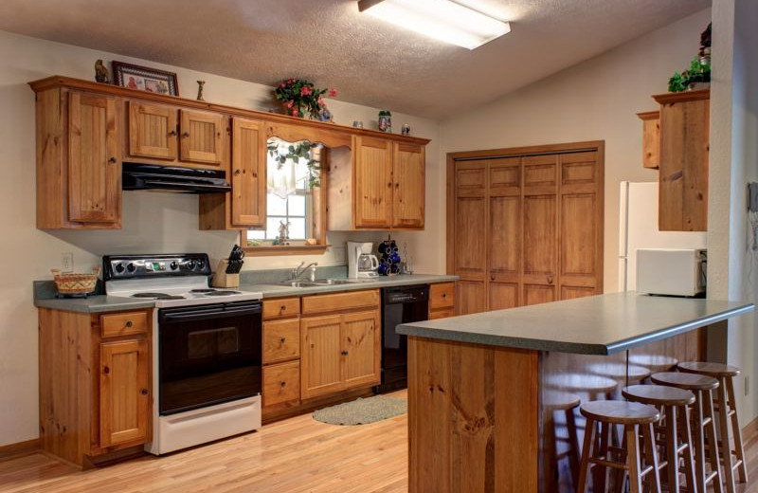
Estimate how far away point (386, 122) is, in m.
5.766
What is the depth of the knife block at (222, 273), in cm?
454.3
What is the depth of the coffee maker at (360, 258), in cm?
556.6
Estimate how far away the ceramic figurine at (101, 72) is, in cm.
380.3
